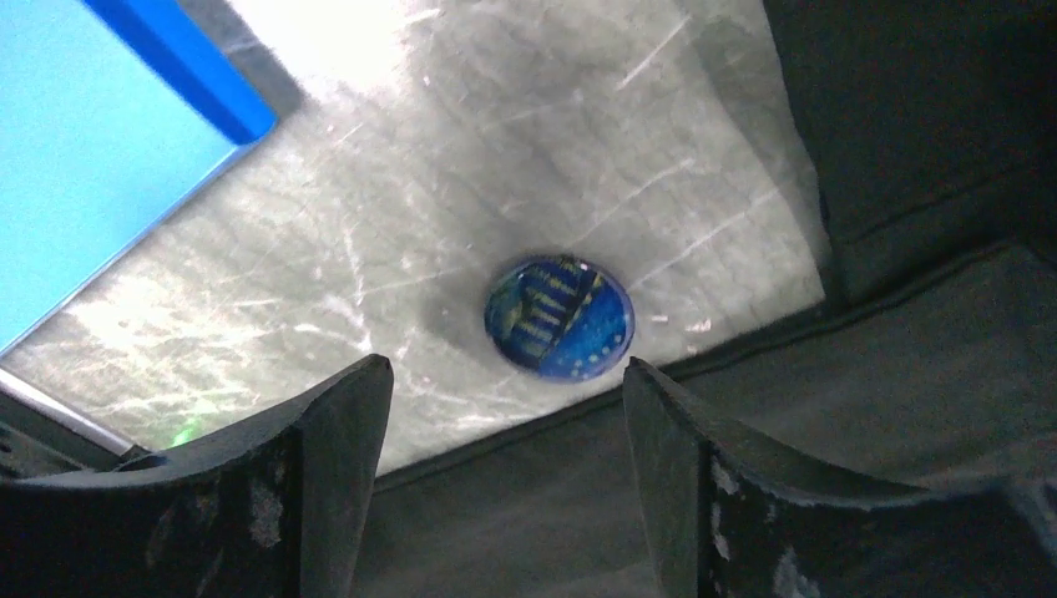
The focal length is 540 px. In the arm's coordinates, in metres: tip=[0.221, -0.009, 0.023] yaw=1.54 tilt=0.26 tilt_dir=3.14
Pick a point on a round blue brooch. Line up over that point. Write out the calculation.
Round blue brooch: at (559, 315)
Going straight down, the gripper lands at: (507, 335)
Offset right in the picture ≈ 0.015 m
Offset up in the picture ≈ 0.008 m
Picture right, in the arm's axes = (cos(yaw), sin(yaw)) = (cos(1.54), sin(1.54)) = (0.031, 1.000)
Picture up, in the arm's axes = (-sin(yaw), cos(yaw)) = (-1.000, 0.031)
Move = offset right × picture right + offset up × picture up = 0.015 × (0.031, 1.000) + 0.008 × (-1.000, 0.031) = (-0.008, 0.015) m
Goal = tip + move = (0.221, -0.009) + (-0.008, 0.015) = (0.213, 0.006) m
Length of the move = √((-0.008)² + 0.015²) = 0.017 m
Already lined up (within 0.02 m)? 0.017 < 0.02, so yes
